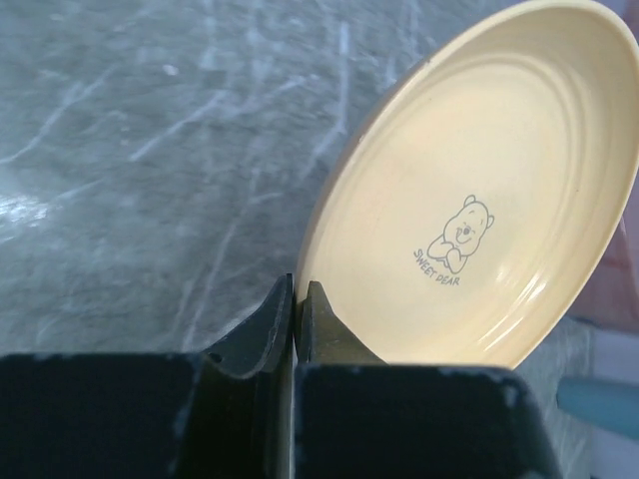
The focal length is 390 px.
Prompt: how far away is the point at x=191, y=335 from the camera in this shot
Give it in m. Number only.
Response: 0.260

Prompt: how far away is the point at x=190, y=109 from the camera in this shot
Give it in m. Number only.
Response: 0.262

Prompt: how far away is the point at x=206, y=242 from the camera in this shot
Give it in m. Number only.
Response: 0.267

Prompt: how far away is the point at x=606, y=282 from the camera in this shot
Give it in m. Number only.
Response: 0.348

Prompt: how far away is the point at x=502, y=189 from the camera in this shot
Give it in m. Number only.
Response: 0.189

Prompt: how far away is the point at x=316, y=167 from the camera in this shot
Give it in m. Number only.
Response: 0.325

